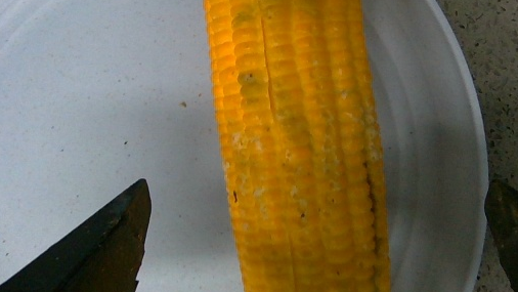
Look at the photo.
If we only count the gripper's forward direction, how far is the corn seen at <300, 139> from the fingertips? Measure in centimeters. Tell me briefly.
0.7 cm more.

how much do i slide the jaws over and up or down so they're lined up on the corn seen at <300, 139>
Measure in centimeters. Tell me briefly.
Translate 0.2 cm to the left and 1.0 cm up.

